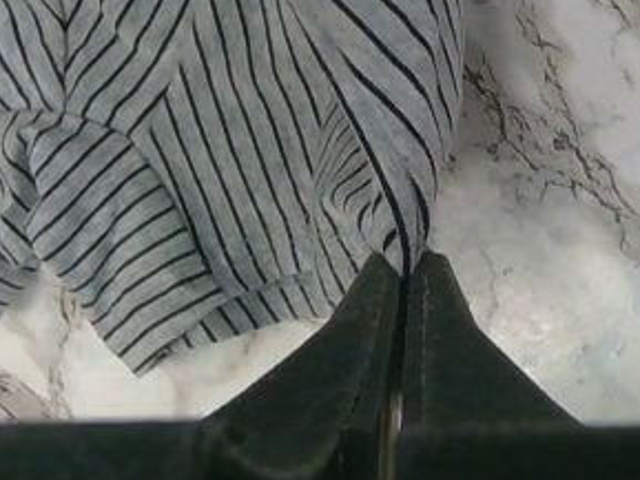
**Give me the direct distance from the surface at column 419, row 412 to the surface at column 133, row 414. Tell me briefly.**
About 20.8 centimetres apart.

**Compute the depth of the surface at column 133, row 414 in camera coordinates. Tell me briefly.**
Somewhere near 27.7 centimetres.

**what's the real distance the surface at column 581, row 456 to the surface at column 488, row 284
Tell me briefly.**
Around 19.8 centimetres.

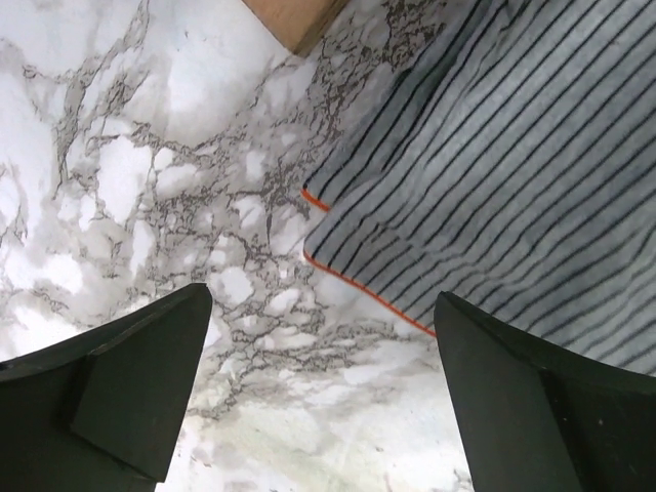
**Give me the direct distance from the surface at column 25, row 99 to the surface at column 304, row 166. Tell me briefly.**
About 21.0 centimetres apart.

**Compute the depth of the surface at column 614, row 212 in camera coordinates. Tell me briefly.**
Somewhere near 14.4 centimetres.

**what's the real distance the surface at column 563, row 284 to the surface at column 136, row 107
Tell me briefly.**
Around 23.1 centimetres.

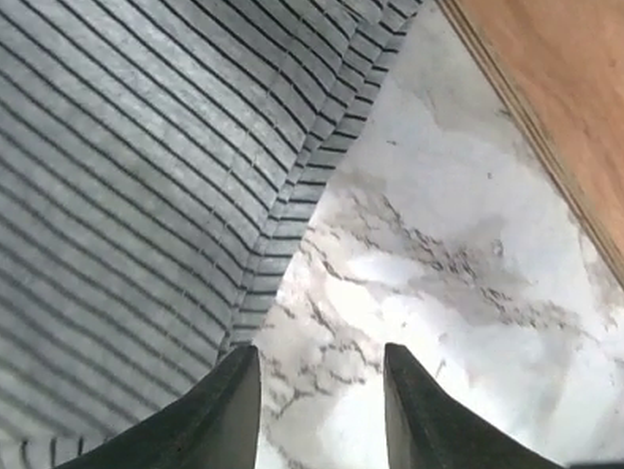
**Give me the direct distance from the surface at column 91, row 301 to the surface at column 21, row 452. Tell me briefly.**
About 5.0 centimetres apart.

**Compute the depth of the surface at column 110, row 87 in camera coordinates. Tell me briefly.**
Somewhere near 17.6 centimetres.

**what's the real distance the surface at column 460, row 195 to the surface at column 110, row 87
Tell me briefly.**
Around 12.0 centimetres.

